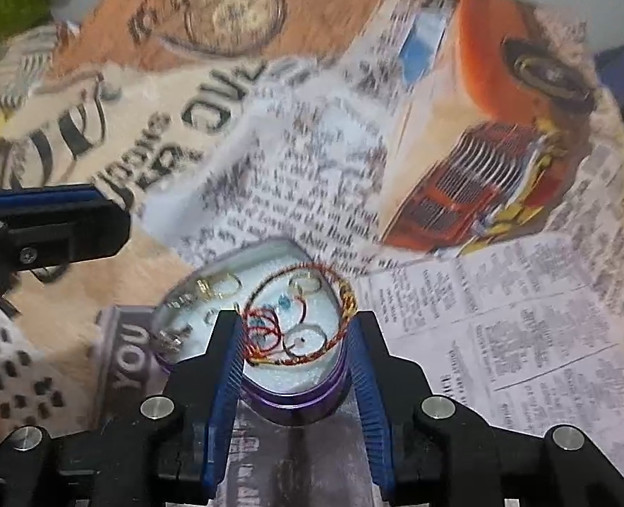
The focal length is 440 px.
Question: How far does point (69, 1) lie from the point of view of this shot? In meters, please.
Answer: Estimated at 1.330 meters.

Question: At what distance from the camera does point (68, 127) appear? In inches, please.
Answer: It's about 13.0 inches away.

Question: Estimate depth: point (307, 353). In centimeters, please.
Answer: Estimated at 20.3 centimeters.

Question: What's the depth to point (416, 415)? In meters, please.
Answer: Its depth is about 0.079 meters.

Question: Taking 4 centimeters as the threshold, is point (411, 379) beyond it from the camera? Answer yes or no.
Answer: yes

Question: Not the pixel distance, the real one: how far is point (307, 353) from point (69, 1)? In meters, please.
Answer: Looks like 1.810 meters.

